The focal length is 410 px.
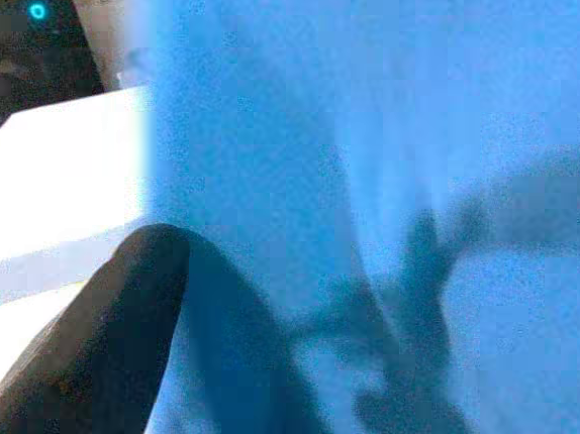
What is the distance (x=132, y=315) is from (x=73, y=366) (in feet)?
0.04

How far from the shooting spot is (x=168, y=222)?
9.4 centimetres

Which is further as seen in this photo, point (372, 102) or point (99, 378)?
point (372, 102)

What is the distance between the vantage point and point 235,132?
96mm

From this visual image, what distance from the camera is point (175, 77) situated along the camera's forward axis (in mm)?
92

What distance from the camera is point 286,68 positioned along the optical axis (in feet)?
0.32

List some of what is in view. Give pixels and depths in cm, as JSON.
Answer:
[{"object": "blue cloth", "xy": [367, 185], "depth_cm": 10.2}]

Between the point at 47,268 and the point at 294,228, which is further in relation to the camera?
the point at 47,268

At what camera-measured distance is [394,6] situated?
9.2 centimetres

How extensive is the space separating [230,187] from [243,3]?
4.1cm

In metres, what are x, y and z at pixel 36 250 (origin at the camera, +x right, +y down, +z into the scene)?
(-0.199, 0.027, 0.324)

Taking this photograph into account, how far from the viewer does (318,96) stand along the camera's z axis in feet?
0.32

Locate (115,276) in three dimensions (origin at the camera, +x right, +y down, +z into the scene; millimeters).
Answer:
(-28, 10, 67)

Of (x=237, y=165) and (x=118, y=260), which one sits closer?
(x=118, y=260)

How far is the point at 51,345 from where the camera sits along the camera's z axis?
0.06 meters

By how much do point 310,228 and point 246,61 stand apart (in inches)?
1.65

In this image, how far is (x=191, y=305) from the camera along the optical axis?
0.311 ft

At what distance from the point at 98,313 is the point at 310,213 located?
0.05m
